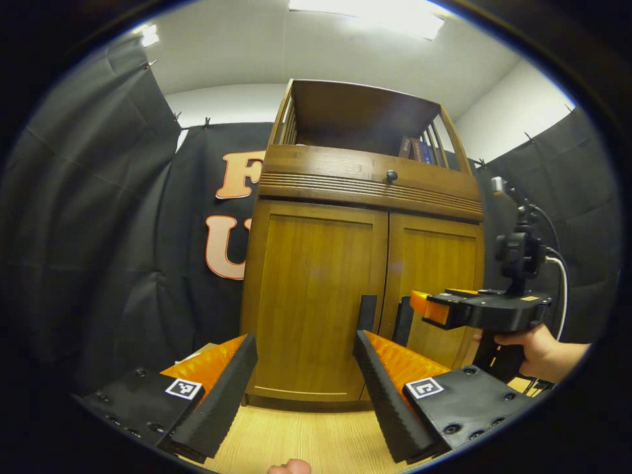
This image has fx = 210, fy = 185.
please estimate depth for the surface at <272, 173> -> Depth: 431 mm.
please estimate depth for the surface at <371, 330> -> Depth: 348 mm.
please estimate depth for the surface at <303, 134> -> Depth: 877 mm.
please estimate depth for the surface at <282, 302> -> Depth: 387 mm.
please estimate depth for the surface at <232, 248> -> Depth: 888 mm.
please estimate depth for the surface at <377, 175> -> Depth: 435 mm.
